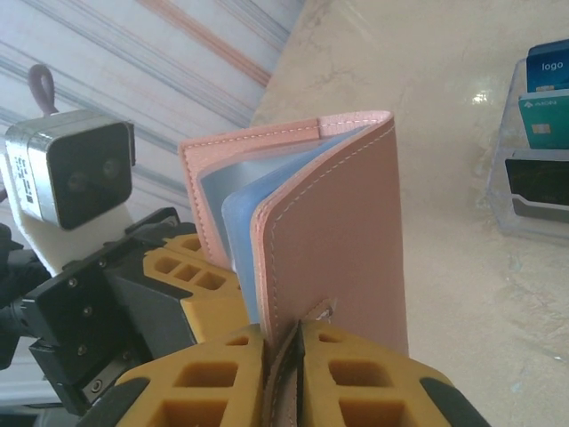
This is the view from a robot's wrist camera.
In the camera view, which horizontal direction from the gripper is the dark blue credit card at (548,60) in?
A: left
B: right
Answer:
B
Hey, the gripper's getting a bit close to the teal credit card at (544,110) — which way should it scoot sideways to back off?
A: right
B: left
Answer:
B
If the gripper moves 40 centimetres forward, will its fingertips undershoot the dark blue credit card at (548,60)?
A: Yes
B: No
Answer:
B
